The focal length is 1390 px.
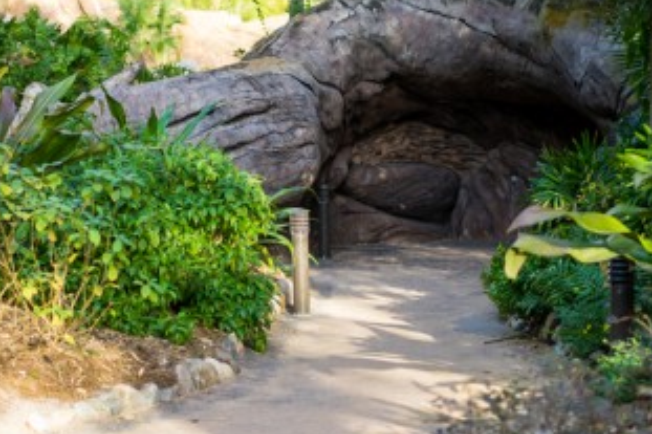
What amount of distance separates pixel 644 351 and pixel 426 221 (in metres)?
12.5

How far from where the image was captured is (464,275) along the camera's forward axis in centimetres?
1406

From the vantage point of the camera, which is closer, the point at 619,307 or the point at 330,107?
the point at 619,307

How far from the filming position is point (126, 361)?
7.98 metres

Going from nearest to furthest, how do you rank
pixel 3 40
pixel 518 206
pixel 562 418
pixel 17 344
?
pixel 562 418 → pixel 17 344 → pixel 3 40 → pixel 518 206

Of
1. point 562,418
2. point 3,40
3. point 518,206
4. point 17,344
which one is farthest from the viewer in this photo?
point 518,206

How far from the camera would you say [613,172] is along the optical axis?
11378mm

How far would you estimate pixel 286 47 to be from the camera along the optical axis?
15.3m

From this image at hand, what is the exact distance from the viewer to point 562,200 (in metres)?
11.5

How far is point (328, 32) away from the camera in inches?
608

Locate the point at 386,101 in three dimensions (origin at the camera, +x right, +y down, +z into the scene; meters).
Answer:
(0.74, -1.40, 16.79)

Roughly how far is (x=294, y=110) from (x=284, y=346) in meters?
5.22

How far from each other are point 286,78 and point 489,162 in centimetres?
479

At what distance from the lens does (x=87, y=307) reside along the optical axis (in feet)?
27.2

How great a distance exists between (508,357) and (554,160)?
11.4ft

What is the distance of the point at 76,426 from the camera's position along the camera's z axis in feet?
23.5

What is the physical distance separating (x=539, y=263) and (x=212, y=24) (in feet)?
58.0

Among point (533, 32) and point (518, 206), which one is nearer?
point (533, 32)

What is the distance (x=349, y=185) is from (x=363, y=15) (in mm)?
2980

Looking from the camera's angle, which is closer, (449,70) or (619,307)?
(619,307)

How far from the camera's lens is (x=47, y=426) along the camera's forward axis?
23.2 feet

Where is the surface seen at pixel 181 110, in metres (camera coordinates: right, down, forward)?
(-1.41, -1.05, 13.59)

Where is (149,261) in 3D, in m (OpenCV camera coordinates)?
(-1.09, 0.27, 8.66)
